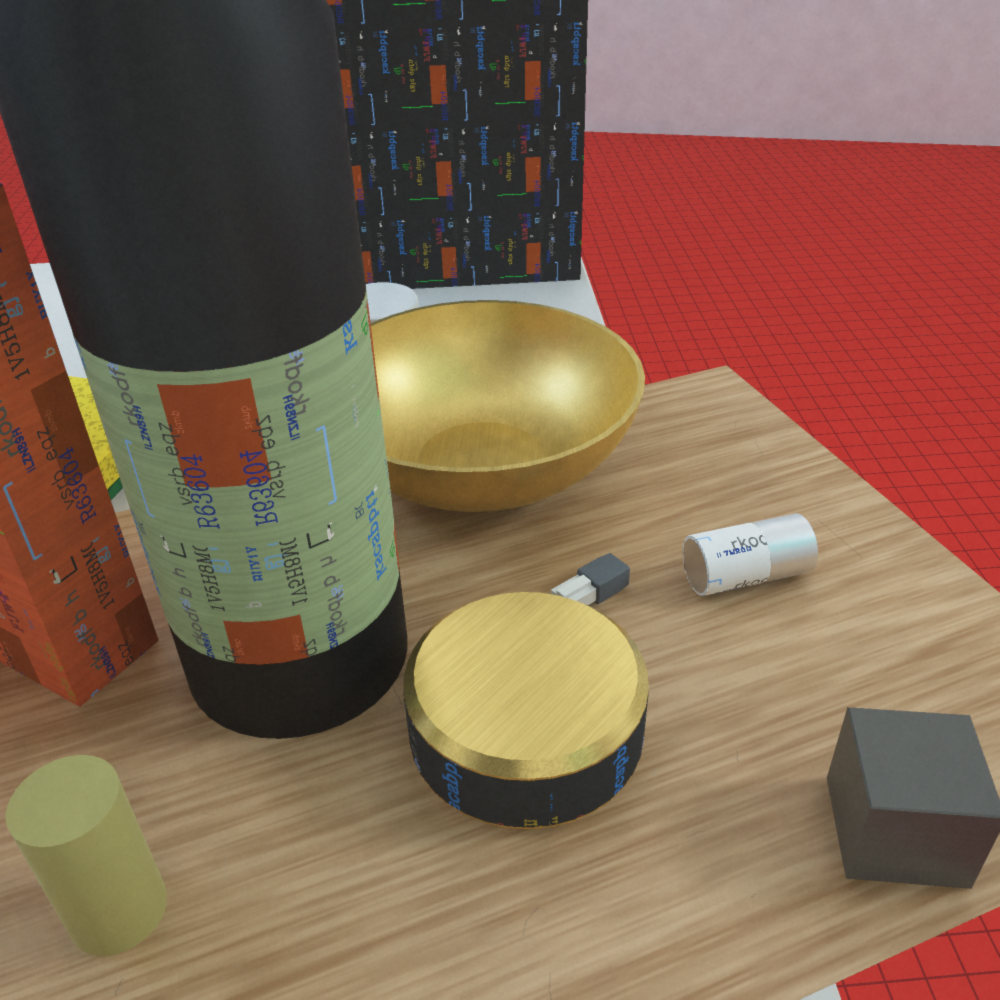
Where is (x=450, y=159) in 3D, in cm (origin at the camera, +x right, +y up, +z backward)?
(-3.1, 21.2, -60.3)

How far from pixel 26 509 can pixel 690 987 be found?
0.26 meters

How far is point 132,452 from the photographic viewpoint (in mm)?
287

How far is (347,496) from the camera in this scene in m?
0.31

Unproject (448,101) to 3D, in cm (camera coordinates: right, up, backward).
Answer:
(-3.1, 24.0, -58.2)

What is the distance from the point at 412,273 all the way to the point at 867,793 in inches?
18.26

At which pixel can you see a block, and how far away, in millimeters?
(912, 798), 285 millimeters

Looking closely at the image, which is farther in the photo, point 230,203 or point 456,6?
point 456,6

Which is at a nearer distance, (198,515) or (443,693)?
(198,515)

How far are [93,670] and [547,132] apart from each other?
414mm

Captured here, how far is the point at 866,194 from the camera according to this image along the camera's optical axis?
2.75 m

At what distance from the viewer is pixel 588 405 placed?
1.631 feet

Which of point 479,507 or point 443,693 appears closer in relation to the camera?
point 443,693

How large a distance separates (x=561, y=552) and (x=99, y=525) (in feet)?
0.63

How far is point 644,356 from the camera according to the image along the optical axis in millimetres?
2051

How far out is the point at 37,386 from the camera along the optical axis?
312 millimetres

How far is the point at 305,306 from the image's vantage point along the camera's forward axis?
265 millimetres

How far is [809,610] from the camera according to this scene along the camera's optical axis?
1.320 ft

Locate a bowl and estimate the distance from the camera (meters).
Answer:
(499, 401), 0.523 meters
